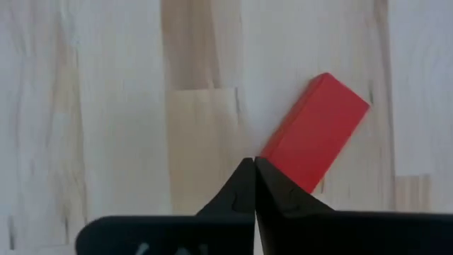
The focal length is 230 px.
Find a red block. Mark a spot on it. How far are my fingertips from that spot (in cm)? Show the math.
Where the fingertips would meet: at (251, 167), depth ≈ 10.9 cm
Red block: at (308, 139), depth ≈ 11.4 cm
Ahead = object depth - fingertip depth = 11.4 - 10.9 = 0.5 cm
Right of the fingertips ≈ 2.9 cm
Down from the fingertips ≈ -1.3 cm
Distance = sqrt(ahead^2 + right^2 + down^2) = sqrt(0.5^2 + 2.9^2 + (-1.3)^2) = 3.2 cm
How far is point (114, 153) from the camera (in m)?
0.119
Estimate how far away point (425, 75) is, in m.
0.134
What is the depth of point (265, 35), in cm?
12.5
